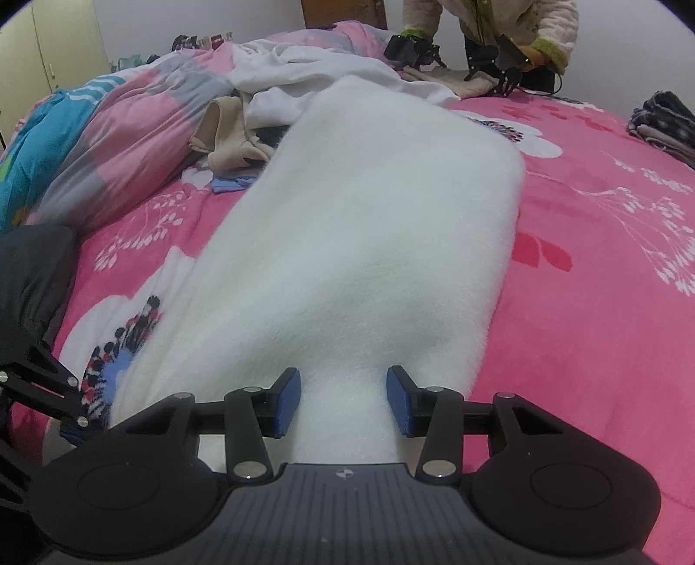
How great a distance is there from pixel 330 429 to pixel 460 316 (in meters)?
0.086

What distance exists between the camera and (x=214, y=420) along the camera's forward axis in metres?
0.081

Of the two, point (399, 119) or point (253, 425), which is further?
point (399, 119)

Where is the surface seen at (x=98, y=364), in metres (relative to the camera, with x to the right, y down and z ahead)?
(-0.208, 0.056, 0.211)

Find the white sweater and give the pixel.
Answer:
[369,226]

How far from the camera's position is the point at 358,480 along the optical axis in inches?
2.14

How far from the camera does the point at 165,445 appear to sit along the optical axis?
58mm

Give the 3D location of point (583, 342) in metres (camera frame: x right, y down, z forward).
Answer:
(0.151, 0.028, 0.165)

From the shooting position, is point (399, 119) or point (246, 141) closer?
point (399, 119)

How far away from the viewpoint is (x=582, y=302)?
0.187 meters

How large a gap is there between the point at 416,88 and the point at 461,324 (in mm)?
342

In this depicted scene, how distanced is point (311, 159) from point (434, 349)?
0.169 meters

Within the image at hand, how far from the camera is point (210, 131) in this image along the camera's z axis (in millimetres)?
438

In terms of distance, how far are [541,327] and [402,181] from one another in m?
0.134

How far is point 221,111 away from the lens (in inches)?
15.60

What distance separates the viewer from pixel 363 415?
5.00 inches

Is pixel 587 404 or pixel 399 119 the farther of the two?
pixel 399 119

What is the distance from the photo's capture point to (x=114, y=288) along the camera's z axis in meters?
0.283
